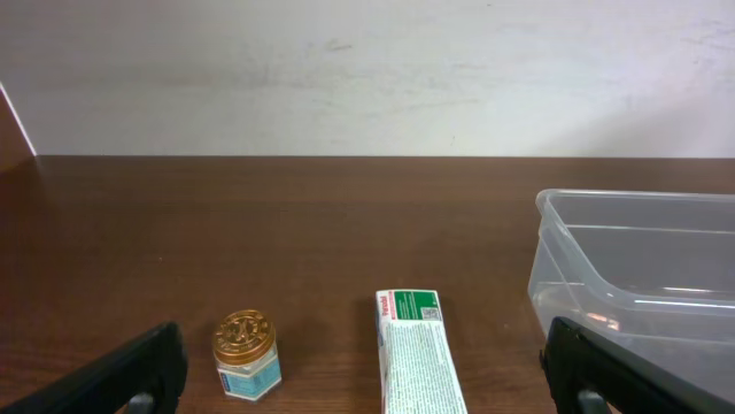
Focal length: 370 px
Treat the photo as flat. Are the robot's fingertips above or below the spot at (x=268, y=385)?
Above
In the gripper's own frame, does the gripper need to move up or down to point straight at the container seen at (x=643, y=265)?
Down
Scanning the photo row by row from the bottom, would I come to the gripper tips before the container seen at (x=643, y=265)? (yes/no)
Yes
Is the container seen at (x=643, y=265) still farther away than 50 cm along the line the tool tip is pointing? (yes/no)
No
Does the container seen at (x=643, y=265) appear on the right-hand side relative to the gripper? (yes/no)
Yes
